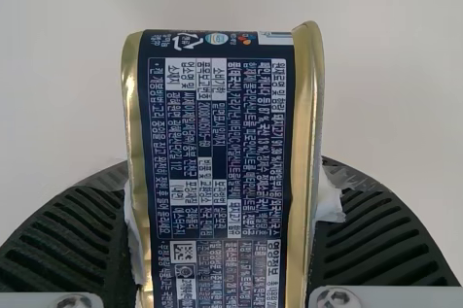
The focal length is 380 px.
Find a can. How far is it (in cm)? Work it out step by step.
Location: (224, 105)
Opposite edges: (130, 178), (317, 178)
Span in pixels = 317 - 130 = 187 px
Real span ≈ 4.4 cm
Distance = focal length × real span / span in pixels = 380 × 4.4 / 187 = 8.9 cm
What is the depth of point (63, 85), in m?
0.227
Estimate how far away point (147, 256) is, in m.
0.095
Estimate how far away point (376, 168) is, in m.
0.270
